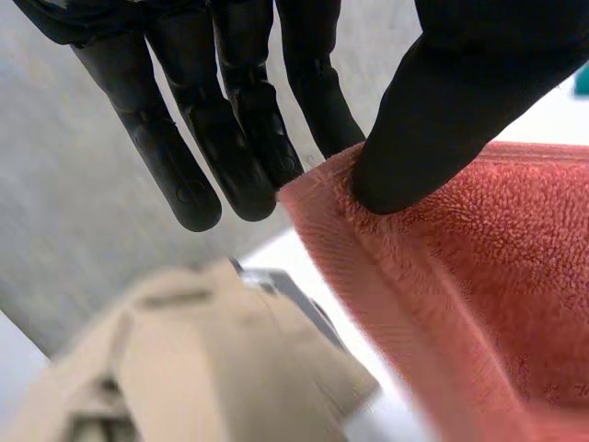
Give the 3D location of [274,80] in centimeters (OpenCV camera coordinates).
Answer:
(-3.8, -26.7, 67.0)

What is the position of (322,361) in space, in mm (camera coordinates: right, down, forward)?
(24, 120, 316)

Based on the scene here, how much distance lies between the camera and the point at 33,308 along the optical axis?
0.612 meters

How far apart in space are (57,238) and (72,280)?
77 millimetres

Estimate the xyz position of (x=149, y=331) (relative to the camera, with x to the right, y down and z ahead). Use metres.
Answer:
(-0.113, 0.084, 0.280)

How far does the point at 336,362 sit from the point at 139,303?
0.184 m

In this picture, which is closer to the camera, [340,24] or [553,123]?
[553,123]

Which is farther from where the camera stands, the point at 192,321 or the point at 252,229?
the point at 252,229

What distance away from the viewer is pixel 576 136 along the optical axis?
20.29 inches

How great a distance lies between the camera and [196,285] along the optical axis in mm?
436

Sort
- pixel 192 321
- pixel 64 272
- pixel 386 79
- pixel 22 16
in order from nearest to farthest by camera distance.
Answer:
pixel 192 321, pixel 22 16, pixel 64 272, pixel 386 79

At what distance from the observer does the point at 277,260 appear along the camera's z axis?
25.09 inches

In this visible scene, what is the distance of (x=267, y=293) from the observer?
392 millimetres

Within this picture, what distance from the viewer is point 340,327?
0.394m

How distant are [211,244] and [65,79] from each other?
1.169ft

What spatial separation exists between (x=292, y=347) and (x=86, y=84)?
1.738 feet

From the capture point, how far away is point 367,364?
33.5 centimetres

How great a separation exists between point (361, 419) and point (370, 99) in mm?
622

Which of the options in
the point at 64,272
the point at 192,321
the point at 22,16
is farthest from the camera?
the point at 64,272

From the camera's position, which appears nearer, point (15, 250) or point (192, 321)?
point (192, 321)

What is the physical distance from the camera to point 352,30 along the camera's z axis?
2.294 ft

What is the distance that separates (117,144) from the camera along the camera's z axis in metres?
0.603

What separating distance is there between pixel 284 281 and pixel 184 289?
0.121 metres
